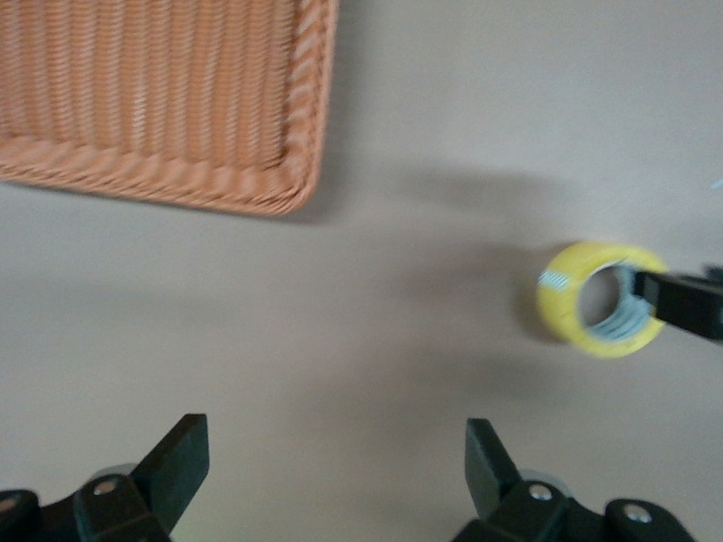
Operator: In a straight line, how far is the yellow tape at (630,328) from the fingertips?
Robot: 39.4 cm.
